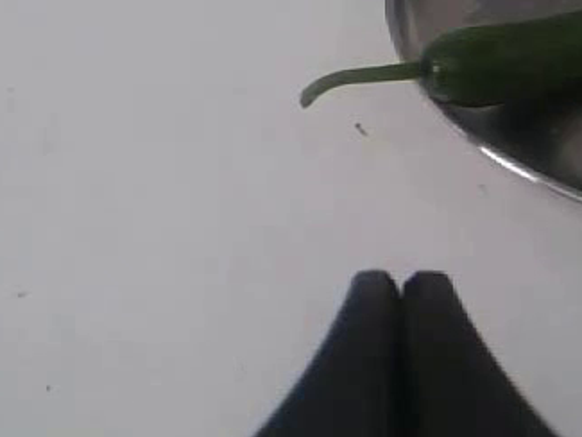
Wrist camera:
**depth of pixel (251, 54)
I need it in centimetres.**
35cm.

**Estimate the distance from the camera to pixel (67, 276). I need it in centimetres.**
29cm.

**Tell me the distance from the viewpoint to pixel (427, 110). I need it in centimetres.**
31cm.

**Give me the range from the camera to pixel (201, 337). I need it in centimetres.**
27cm.

**Determine whether pixel (199, 174) or pixel (450, 428) is closer to the camera.**
Pixel (450, 428).

**Give the depth of pixel (323, 239) relative to the camera. I need it in centimetres.**
28cm.

